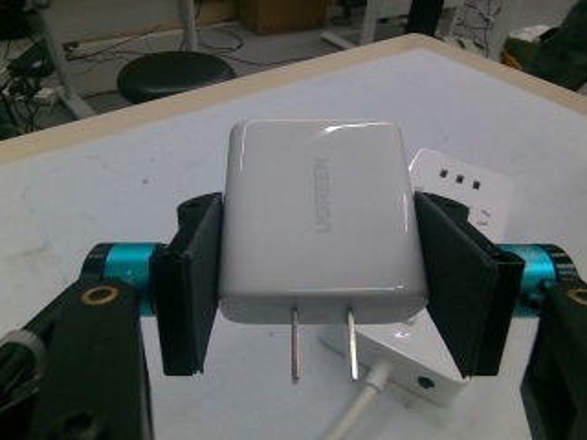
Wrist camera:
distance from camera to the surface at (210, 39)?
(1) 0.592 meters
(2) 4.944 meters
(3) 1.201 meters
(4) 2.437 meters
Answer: 4
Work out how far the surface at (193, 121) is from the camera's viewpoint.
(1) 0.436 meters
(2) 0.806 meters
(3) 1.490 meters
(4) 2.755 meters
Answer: 1
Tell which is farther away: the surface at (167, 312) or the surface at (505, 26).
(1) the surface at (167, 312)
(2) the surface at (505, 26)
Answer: 2
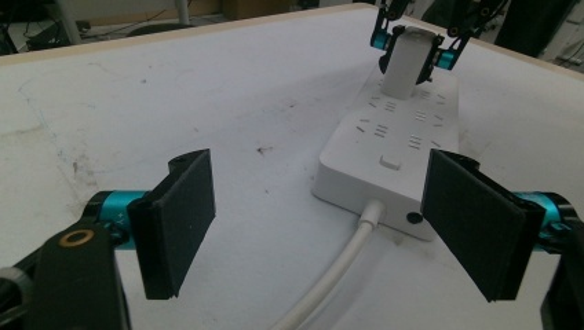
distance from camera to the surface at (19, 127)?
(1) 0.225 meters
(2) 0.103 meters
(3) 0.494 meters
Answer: 1
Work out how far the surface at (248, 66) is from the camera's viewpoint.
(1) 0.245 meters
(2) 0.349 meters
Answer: 2
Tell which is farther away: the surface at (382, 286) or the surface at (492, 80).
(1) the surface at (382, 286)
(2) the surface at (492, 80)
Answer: 2
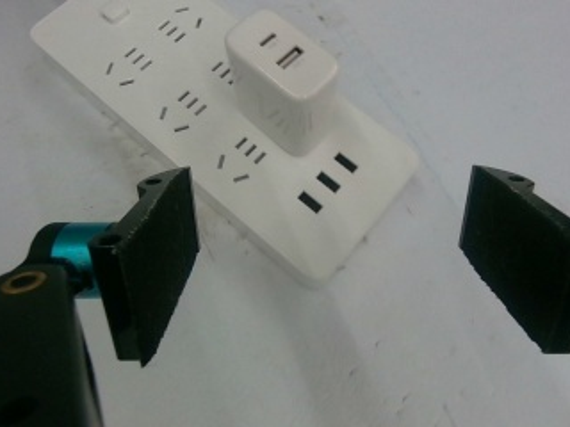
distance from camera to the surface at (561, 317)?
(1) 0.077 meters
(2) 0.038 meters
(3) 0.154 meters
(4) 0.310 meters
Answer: 1
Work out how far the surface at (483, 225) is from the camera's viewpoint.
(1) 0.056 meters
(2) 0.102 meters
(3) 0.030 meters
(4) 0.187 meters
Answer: 2
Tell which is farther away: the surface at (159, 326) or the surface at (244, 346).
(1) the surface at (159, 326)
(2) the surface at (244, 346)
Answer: 2
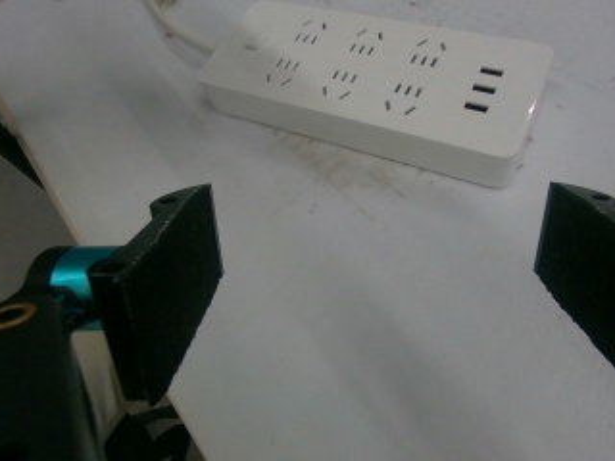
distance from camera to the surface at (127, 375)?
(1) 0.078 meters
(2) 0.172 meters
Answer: 1
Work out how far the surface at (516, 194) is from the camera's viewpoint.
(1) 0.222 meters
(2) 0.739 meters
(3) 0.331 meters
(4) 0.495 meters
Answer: 1
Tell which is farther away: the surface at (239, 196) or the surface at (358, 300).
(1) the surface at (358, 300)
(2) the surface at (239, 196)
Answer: 2
